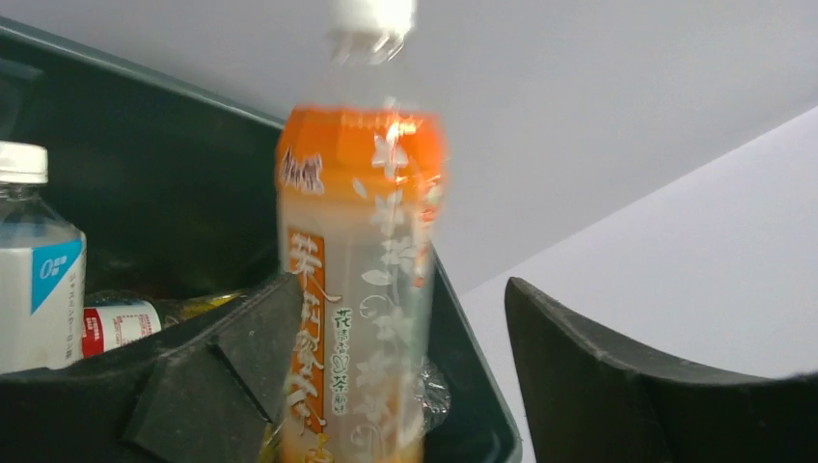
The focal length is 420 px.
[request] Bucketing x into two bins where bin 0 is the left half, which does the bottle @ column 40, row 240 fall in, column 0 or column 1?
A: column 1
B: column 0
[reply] B
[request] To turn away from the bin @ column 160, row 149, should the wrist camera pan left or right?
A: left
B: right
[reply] B
